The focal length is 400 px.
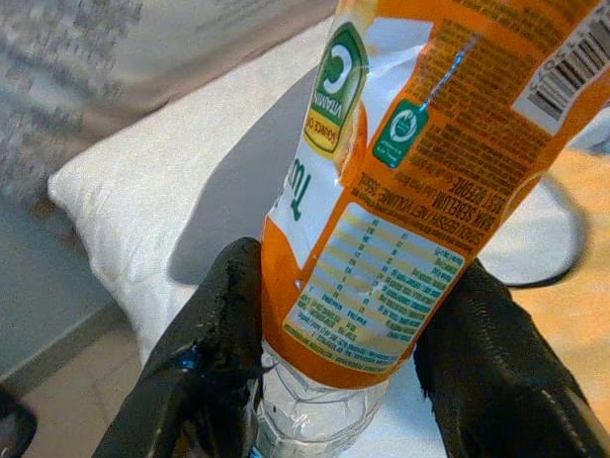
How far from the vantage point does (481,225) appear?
61 mm

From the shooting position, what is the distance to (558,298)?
0.247 meters

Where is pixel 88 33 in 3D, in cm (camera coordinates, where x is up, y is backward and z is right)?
(46.1, -94.5, -50.9)

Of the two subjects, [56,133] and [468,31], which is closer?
[468,31]

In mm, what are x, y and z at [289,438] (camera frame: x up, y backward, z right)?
(-50, -97, -4)

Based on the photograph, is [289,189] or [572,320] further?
[572,320]

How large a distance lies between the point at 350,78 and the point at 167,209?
60.9 centimetres

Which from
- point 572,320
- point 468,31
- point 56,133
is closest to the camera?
point 468,31

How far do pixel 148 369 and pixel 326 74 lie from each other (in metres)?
0.055

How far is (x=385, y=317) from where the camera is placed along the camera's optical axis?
0.214ft

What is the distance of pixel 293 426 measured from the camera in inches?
3.66

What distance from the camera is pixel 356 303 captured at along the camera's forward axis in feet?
0.211

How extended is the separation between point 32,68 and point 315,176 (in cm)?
110.7

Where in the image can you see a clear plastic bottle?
[408, 188]

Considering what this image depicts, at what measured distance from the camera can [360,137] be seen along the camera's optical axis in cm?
6.0

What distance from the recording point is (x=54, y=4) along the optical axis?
90.4 cm

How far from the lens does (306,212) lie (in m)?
0.066
